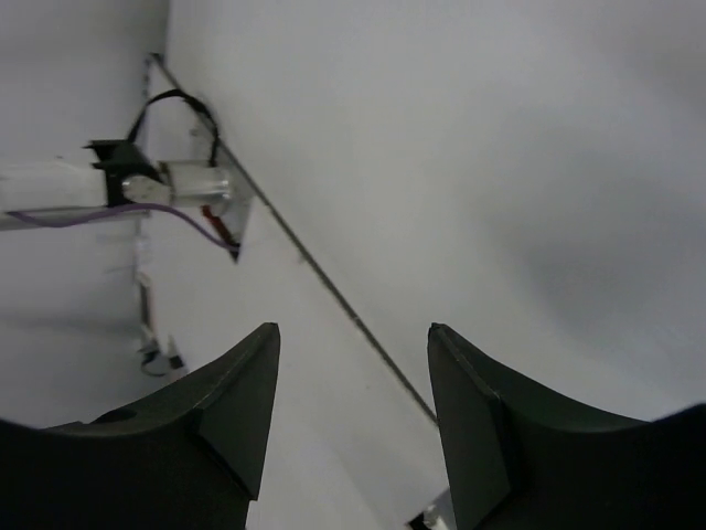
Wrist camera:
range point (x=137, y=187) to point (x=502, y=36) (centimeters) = 44
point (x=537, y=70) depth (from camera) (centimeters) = 28
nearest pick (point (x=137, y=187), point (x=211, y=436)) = point (x=211, y=436)
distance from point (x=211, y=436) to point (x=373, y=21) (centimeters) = 39
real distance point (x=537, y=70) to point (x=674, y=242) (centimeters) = 14
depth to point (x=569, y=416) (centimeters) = 7
